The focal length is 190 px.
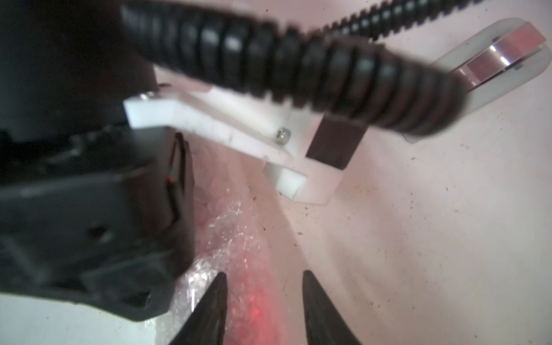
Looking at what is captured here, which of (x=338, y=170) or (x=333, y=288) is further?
(x=333, y=288)

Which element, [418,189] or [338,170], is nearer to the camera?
[338,170]

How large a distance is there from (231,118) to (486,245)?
9.97 inches

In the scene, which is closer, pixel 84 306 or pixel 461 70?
pixel 84 306

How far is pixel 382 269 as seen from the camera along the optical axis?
0.165m

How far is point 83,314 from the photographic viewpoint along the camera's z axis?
140 millimetres

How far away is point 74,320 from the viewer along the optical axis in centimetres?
13.9

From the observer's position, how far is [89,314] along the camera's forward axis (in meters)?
0.141

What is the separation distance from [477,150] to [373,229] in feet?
0.462

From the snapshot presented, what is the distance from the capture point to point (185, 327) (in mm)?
62

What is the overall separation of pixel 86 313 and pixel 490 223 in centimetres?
34.9

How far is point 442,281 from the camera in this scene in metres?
0.167

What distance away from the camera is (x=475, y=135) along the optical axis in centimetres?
20.1

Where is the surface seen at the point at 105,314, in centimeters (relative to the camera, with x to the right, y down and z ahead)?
(-12.0, 9.8, 14.2)

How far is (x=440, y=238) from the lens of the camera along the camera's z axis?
0.575 ft

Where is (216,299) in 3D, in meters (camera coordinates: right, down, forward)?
(-0.020, 0.047, 0.076)

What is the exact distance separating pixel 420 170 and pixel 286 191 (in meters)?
0.170
